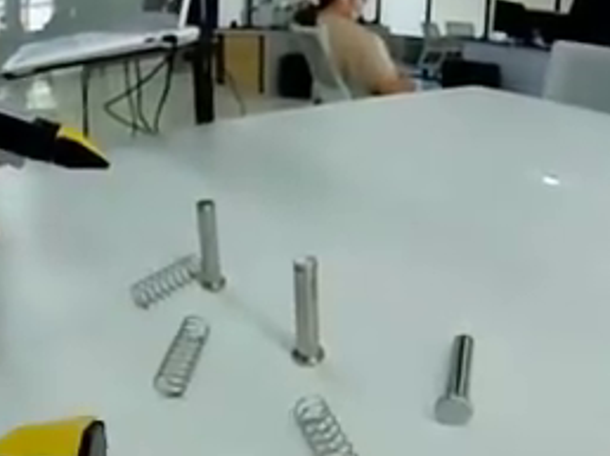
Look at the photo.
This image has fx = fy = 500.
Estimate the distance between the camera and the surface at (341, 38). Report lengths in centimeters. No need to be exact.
203 cm.

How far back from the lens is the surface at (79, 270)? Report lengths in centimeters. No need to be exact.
35 cm.

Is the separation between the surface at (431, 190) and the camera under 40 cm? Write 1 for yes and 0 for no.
0

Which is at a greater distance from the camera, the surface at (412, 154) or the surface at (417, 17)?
The surface at (417, 17).

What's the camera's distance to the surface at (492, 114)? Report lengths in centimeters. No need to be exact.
91 cm.

